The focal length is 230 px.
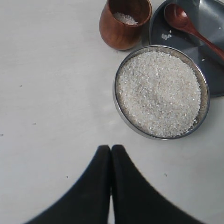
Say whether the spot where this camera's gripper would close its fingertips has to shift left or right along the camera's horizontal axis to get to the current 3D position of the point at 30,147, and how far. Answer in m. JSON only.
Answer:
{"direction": "left", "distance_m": 0.115}

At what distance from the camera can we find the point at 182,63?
1.126 ft

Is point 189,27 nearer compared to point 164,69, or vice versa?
point 164,69

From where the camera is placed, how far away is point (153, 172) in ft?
1.155

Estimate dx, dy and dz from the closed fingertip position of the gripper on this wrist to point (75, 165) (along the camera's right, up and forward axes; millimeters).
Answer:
(-52, -50, 212)

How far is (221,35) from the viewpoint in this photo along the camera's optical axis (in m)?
0.437

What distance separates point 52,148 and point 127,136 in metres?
0.114

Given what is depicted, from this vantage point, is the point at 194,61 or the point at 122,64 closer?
the point at 122,64

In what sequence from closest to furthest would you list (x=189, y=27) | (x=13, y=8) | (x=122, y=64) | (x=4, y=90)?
(x=122, y=64), (x=4, y=90), (x=13, y=8), (x=189, y=27)

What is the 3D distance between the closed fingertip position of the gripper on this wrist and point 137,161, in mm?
239

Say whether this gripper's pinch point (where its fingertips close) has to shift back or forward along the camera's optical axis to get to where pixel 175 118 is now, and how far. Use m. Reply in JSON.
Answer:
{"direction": "forward", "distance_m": 0.196}

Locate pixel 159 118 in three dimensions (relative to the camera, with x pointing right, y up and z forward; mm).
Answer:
(64, -8, 311)

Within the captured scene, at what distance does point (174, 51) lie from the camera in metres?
0.337

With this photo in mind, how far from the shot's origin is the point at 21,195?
31.0cm

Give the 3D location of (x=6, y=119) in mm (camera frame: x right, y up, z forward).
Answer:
(-151, -10, 329)

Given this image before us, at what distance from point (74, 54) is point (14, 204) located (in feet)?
0.771

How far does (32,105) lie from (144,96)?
6.51 inches

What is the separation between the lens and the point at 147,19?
32.4 centimetres

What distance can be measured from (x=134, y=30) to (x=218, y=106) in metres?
0.201

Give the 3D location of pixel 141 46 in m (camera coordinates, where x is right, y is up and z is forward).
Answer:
(0.052, 0.115, 0.401)

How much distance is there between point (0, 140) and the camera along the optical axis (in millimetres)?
321

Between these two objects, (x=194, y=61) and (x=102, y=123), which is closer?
(x=102, y=123)

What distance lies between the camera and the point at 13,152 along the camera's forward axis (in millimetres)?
321

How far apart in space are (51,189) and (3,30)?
256 millimetres

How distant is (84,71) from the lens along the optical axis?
14.57 inches

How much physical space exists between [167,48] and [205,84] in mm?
75

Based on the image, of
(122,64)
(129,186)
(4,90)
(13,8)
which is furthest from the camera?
(13,8)
